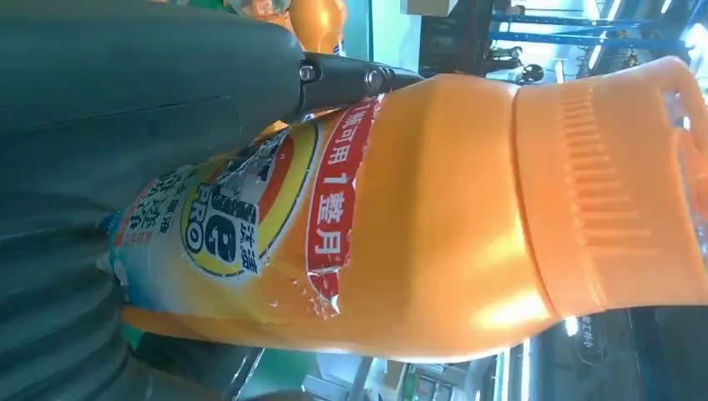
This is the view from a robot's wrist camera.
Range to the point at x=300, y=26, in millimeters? 396
